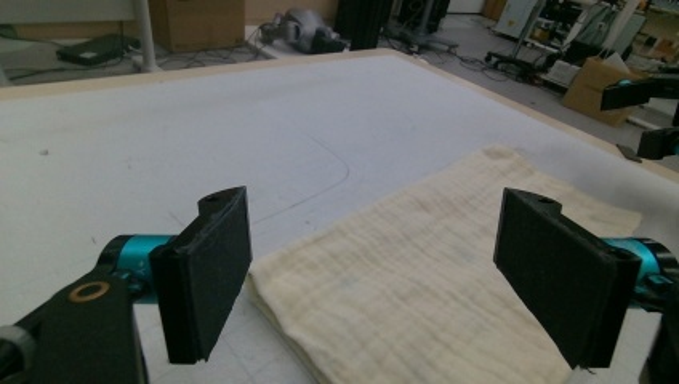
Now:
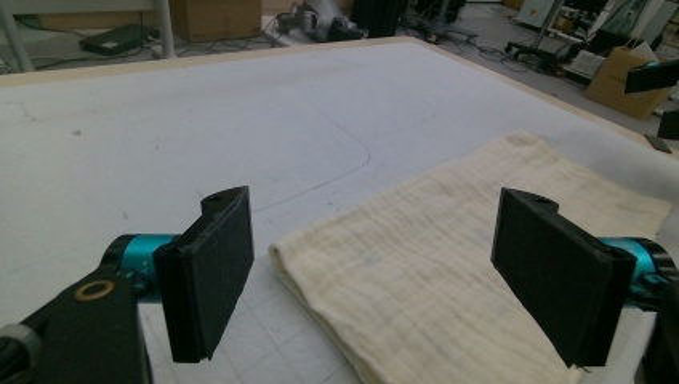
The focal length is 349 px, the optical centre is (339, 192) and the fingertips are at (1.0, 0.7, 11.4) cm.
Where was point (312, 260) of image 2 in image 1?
[287, 284]
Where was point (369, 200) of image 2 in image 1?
[346, 219]
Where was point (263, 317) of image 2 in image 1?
[236, 344]
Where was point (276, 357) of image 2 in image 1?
out of view
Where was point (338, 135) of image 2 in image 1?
[317, 151]
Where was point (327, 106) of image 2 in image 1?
[307, 121]
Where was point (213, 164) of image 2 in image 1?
[188, 183]
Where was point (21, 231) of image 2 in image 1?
out of view
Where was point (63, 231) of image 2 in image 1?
[24, 259]
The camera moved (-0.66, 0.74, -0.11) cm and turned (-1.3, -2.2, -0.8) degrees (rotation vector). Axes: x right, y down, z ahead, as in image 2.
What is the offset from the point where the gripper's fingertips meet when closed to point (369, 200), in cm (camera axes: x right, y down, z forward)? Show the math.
Match in image 1: (346, 219)
Lens distortion: small
Without the rotation = (346, 219) rotated by (1.3, 2.2, 0.8) degrees = (359, 211)
Shift in y = 211 - 200 = 11 px
Pixels from centre = 211 - 192 = 19 px
Depth = (focal length × move down - pixels from centre × move ahead) / shift = (349 × 0.74 - 19 × (-0.11)) / 11 = (258.26 - (-2.09)) / 11 = 260.35 / 11 = 23.7 cm
Right of the camera = (x - centre x) × depth / focal length = (369 - 339) × 23.7 / 349 = 2.0 cm
Down from the camera = (y - centre y) × depth / focal length = (200 - 192) × 23.7 / 349 = 0.5 cm
From the fingertips = (right, down, depth) - fingertips = (2.0, 0.5, 23.7) - (1.0, 0.7, 11.4) = (1.0, -0.2, 12.3) cm
Is that point where the fingertips would close? no
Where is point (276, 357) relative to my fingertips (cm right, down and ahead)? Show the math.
Match in image 1: out of view, so can't triangulate
Depth by eye ≈ 15.4 cm
Right of the camera = (x - centre x) × depth / focal length = (276 - 339) × 15.4 / 349 = -2.8 cm
Down from the camera = (y - centre y) × depth / focal length = (357 - 192) × 15.4 / 349 = 7.3 cm
From the fingertips = (right, down, depth) - fingertips = (-2.8, 7.3, 15.4) - (1.0, 0.7, 11.4) = (-3.8, 6.6, 4.0) cm
Is that point where the fingertips would close? no
